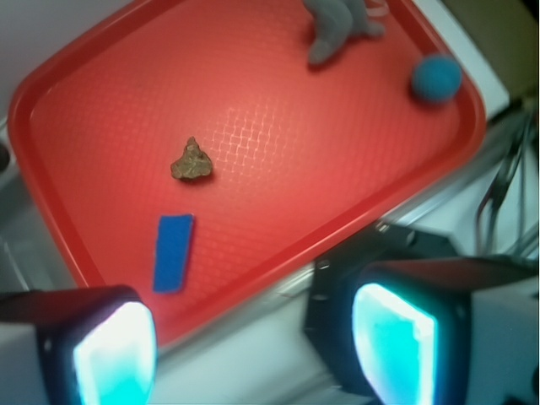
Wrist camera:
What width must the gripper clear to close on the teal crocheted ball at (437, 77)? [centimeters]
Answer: Approx. 4.3 cm
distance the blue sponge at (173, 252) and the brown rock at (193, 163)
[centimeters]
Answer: Approx. 8.3 cm
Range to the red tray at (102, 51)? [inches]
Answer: Approx. 10.9 in
